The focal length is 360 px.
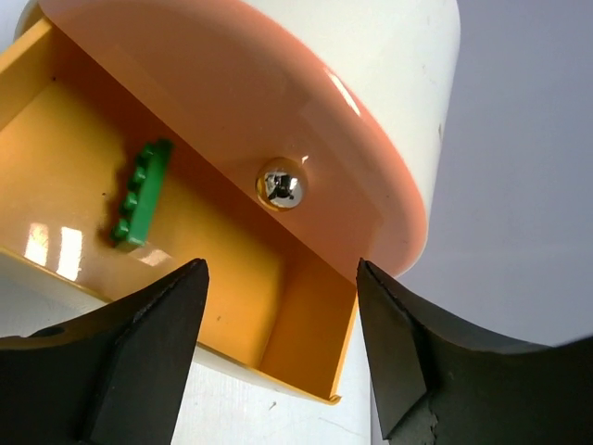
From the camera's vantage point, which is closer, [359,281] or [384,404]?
[384,404]

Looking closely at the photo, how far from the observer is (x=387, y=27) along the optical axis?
15.4cm

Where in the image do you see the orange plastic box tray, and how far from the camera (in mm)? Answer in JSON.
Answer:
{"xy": [56, 120], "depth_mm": 197}

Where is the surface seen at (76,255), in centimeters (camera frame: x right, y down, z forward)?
(-11.9, 1.5, 19.4)

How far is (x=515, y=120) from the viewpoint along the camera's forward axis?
0.419 meters

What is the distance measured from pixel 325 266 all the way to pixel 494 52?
14.93 inches

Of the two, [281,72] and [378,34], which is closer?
[281,72]

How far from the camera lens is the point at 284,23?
116 millimetres

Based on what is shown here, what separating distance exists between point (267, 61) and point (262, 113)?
0.022 meters

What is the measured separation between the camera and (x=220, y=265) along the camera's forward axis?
0.835ft

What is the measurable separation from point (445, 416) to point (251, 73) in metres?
0.113

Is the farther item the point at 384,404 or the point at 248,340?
the point at 248,340

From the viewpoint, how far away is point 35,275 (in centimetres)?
13.6

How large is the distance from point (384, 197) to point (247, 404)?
299 millimetres

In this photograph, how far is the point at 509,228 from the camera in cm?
40.7

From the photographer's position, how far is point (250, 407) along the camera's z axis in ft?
1.210

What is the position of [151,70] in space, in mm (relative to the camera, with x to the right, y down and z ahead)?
(-55, -60, 137)

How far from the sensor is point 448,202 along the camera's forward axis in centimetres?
46.6
